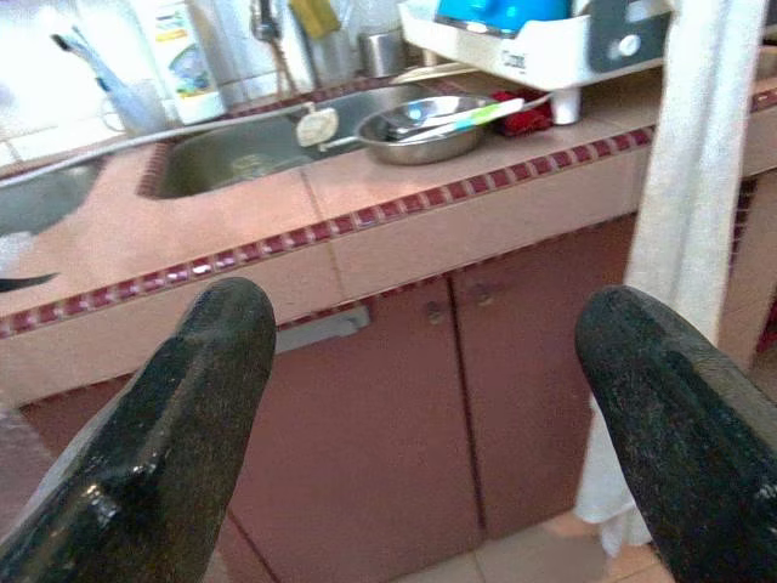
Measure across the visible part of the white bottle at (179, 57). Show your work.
Real size ≈ 7.0 cm
Edge pixels: (158, 65), (202, 49)
Size in pixels = sqrt((202 - 158)^2 + (65 - 49)^2) = 47 px
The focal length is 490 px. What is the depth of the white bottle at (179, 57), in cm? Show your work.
Distance = focal length * real size / size in pixels = 490 * 7.0 / 47 = 73.0 cm
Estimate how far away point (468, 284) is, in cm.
53.1
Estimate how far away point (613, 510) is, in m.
0.679
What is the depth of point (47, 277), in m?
0.416
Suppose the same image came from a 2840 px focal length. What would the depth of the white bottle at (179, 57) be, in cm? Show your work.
Distance = focal length * real size / size in pixels = 2840 * 7.0 / 47 = 423.0 cm
